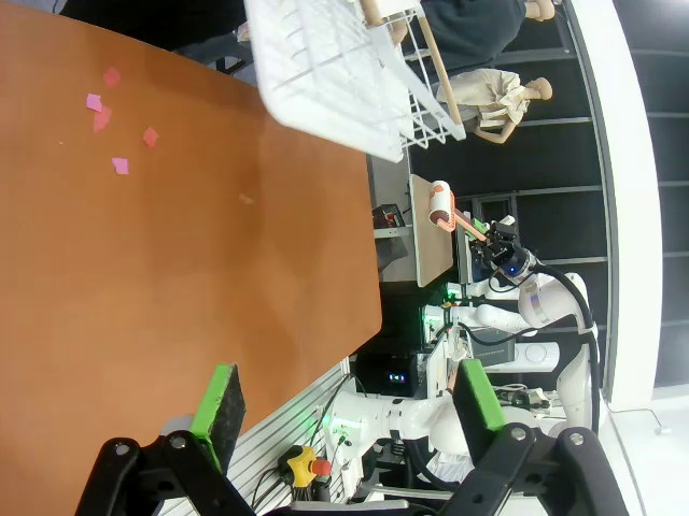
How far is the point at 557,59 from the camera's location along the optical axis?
311.2 centimetres

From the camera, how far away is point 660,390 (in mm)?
2985

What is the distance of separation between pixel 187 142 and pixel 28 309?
12.40 inches

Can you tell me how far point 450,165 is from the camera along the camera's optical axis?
12.226ft

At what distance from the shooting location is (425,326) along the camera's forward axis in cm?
206.2

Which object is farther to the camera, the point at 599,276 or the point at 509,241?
the point at 599,276

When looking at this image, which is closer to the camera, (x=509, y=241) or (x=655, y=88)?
(x=509, y=241)

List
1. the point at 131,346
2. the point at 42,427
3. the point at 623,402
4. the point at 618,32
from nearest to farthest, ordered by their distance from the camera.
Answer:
the point at 42,427
the point at 131,346
the point at 618,32
the point at 623,402

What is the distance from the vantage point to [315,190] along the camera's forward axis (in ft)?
2.779

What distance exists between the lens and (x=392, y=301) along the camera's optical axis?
83.47 inches

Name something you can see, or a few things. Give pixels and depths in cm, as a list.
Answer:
- matte reddish-brown tabletop (163,302): 44.7 cm

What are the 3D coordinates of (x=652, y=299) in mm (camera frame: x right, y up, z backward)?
(2973, -343, -2914)

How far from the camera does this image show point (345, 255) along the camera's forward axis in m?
0.973

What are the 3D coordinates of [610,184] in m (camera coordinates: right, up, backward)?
(2.494, 0.744, -3.004)

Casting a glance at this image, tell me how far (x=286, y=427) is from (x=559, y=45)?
4.067m

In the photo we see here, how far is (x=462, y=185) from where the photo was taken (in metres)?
3.718

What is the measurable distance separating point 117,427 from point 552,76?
13.709 ft

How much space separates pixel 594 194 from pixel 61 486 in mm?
4115
